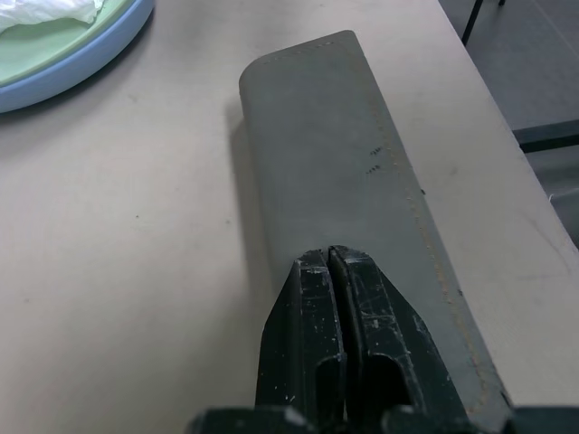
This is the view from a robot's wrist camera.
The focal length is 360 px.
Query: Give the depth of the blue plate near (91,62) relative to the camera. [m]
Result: 0.172 metres.
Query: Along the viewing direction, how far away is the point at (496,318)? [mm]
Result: It's 121 millimetres away.
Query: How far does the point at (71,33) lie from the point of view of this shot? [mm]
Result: I'd estimate 195 millimetres.
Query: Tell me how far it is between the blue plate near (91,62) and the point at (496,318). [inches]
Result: My estimate is 8.2 inches.
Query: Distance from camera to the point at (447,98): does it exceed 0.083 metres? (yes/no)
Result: yes
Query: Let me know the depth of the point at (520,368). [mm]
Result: Depth: 114 millimetres.
